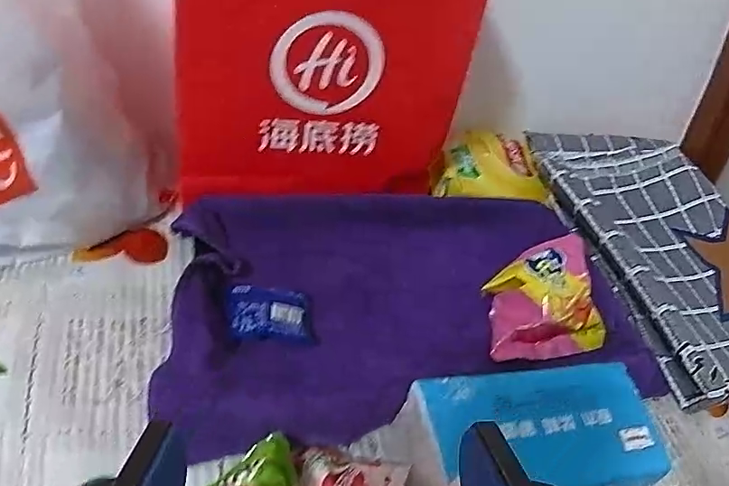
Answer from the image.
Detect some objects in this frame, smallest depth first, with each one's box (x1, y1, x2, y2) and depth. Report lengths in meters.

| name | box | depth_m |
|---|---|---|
| small blue packet | [227, 285, 313, 343] | 0.374 |
| purple towel | [149, 195, 668, 463] | 0.441 |
| yellow snack bag | [433, 131, 549, 203] | 0.524 |

